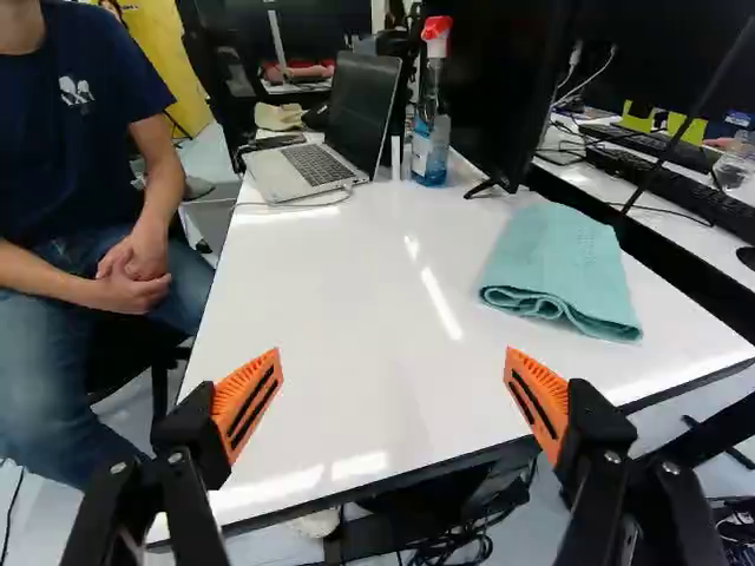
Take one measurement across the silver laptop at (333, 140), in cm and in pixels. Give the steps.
True size: about 34.3 cm
Edges: (276, 202), (400, 68)
Apparent size = sqrt((400 - 276)^2 + (202 - 68)^2) = 183 px
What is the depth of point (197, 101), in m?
3.184
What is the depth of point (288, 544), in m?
0.763
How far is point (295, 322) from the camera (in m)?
0.326
